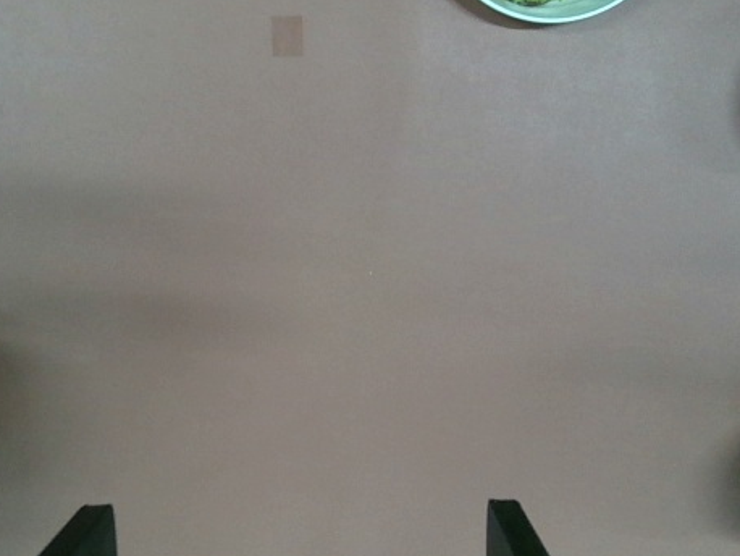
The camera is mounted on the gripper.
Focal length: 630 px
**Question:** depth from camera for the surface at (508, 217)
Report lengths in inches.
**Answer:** 20.9 inches

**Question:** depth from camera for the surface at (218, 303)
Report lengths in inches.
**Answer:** 21.0 inches

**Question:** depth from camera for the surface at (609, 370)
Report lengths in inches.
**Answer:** 22.5 inches

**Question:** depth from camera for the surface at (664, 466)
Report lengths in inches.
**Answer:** 23.5 inches

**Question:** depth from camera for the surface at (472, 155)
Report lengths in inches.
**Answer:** 20.4 inches

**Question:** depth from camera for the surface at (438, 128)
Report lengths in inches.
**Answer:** 20.1 inches

